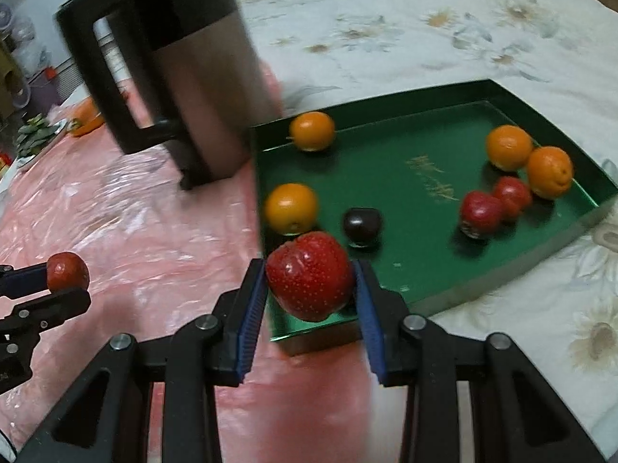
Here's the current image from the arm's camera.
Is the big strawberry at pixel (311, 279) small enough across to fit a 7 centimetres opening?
yes
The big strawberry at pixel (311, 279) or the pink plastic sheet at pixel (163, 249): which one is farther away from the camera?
Farther: the pink plastic sheet
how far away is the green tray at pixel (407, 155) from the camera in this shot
Roughly 26.4 centimetres from the viewpoint.
